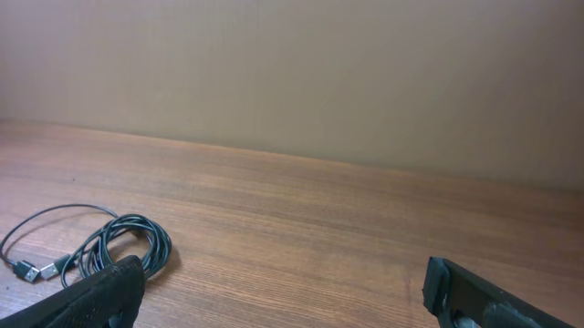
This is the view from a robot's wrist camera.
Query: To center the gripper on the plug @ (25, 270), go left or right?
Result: left
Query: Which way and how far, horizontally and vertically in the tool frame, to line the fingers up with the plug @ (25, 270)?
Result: 11.2in to the left and 6.5in down
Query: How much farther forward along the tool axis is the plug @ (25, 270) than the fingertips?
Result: about 6.5in
